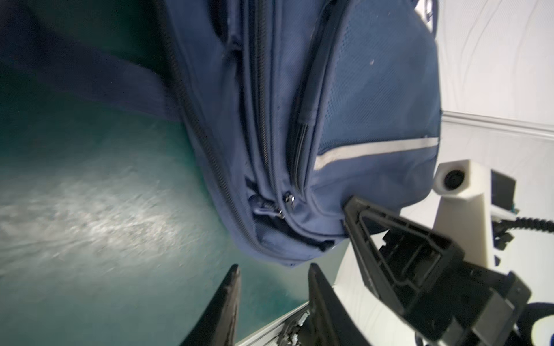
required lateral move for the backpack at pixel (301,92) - Right
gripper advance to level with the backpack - 6.3 centimetres
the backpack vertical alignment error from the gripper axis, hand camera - Up by 7.3 centimetres
